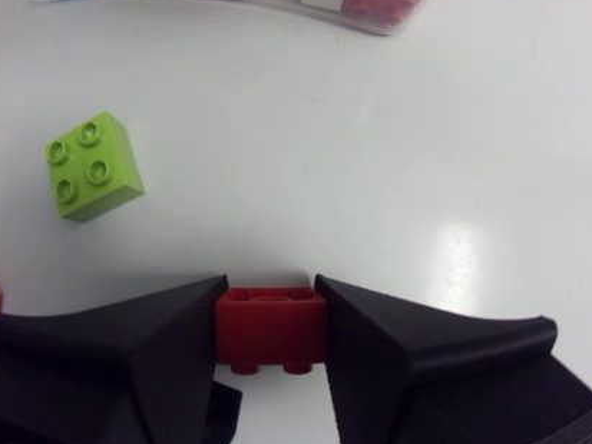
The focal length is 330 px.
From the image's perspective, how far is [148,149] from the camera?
12.0 centimetres

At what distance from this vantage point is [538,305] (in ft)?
0.419

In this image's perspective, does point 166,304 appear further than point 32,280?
No

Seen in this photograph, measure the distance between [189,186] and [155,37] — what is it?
7.6 centimetres

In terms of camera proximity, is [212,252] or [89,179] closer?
[89,179]

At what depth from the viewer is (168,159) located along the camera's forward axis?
0.120 m

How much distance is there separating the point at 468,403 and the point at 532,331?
1.7cm

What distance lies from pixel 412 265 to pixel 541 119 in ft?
0.384

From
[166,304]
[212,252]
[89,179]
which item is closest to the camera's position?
[166,304]

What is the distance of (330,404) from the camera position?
117 mm

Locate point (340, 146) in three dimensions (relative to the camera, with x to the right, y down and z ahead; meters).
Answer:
(0.018, -0.030, 0.126)

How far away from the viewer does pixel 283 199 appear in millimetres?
122

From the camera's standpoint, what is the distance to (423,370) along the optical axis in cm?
4.0

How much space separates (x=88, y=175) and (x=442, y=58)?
163 millimetres

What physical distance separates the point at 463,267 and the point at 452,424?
0.105 meters

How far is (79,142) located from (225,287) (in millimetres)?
76

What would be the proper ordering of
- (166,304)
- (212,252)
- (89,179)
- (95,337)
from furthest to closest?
(212,252), (89,179), (166,304), (95,337)

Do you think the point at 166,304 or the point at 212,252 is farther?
the point at 212,252

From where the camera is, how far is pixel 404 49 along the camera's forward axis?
0.437ft

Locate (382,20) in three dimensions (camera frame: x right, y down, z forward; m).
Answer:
(0.040, -0.088, 0.121)

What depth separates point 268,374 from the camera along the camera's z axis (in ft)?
0.380

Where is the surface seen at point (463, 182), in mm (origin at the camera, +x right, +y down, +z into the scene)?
(74, -16, 129)

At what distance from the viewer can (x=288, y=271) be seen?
12.0 centimetres
